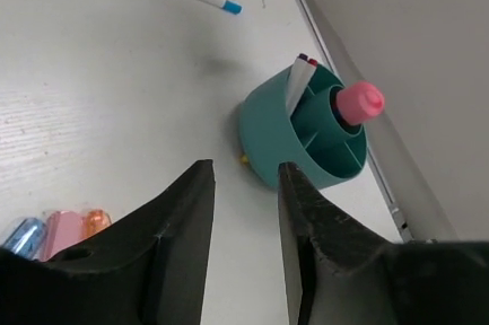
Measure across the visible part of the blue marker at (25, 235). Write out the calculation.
Actual size ≈ 2.1 cm
Edge pixels: (15, 229), (40, 246)
Size in pixels = √((40 - 15)² + (246 - 229)²) = 30 px
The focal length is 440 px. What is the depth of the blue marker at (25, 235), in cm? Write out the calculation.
Depth = focal length · actual size / size in pixels = 440 · 2.1 / 30 = 30.8 cm
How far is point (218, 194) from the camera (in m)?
0.48
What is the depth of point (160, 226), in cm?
8.9
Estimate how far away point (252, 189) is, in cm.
51.8
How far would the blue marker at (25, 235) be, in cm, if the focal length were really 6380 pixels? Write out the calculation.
Depth = focal length · actual size / size in pixels = 6380 · 2.1 / 30 = 446.6 cm
